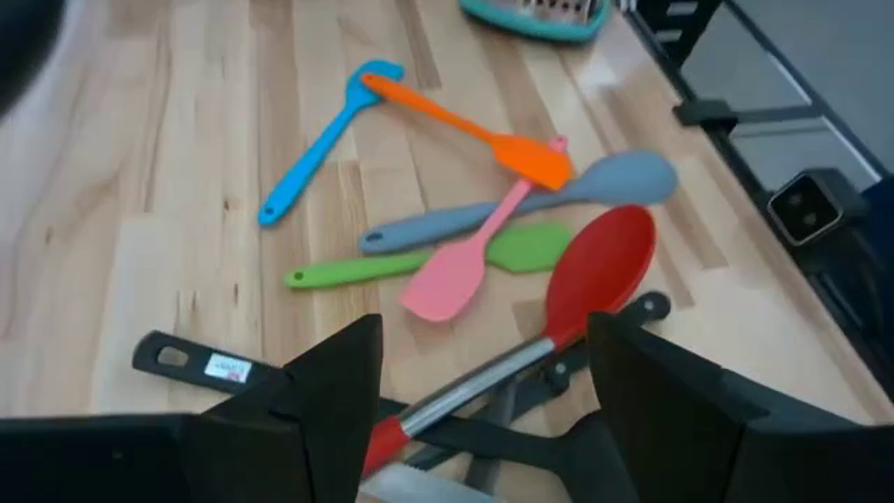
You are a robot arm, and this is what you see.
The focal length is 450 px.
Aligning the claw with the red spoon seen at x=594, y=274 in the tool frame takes 8.7 centimeters right and 6.1 centimeters down.
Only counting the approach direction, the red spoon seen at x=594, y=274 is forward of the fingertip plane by 18.7 centimeters.
